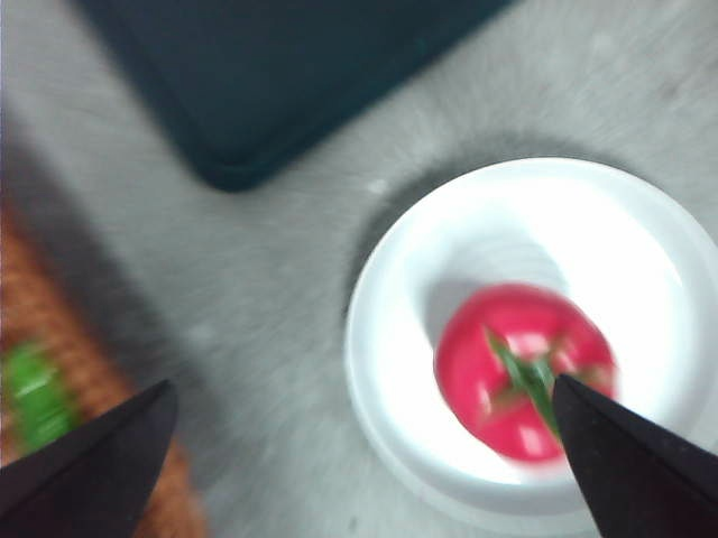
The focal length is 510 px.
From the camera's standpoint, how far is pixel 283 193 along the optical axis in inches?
10.62

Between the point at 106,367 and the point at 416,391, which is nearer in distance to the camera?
the point at 106,367

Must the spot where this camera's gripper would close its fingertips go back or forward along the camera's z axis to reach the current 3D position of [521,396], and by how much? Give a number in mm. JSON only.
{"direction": "forward", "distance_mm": 85}

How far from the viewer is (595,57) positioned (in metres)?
0.24

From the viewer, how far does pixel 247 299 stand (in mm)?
279

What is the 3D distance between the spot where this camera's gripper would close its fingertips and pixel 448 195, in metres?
0.15

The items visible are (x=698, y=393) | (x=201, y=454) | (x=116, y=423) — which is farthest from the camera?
(x=201, y=454)

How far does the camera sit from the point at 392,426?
275 mm

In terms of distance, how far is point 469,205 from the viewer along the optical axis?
0.837 ft

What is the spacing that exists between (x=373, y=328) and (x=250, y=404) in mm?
84

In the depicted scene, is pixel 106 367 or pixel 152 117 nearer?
pixel 106 367

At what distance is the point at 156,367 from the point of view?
285 millimetres

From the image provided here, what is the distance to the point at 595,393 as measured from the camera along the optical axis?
10.9cm

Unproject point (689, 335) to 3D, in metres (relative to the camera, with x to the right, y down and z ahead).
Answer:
(0.160, 0.033, 0.255)

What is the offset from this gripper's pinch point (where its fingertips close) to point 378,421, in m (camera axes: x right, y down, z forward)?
(0.005, 0.052, 0.148)

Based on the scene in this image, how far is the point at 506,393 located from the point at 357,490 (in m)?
0.12

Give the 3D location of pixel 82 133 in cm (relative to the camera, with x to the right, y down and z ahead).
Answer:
(-15.2, -7.3, 27.3)

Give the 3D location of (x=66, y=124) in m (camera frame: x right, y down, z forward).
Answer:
(-0.160, -0.077, 0.273)

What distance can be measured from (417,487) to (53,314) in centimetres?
20.0

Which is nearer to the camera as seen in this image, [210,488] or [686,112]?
[686,112]

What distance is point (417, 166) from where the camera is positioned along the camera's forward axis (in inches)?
10.27

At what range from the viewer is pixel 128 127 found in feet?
0.89

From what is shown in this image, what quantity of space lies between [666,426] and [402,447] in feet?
0.44

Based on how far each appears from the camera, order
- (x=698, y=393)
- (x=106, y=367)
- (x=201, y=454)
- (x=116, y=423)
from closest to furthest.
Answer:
1. (x=116, y=423)
2. (x=106, y=367)
3. (x=698, y=393)
4. (x=201, y=454)

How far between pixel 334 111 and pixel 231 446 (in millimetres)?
194

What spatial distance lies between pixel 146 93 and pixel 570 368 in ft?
0.79

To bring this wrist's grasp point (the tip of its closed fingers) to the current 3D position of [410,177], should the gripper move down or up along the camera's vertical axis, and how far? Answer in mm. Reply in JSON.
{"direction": "up", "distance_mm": 77}
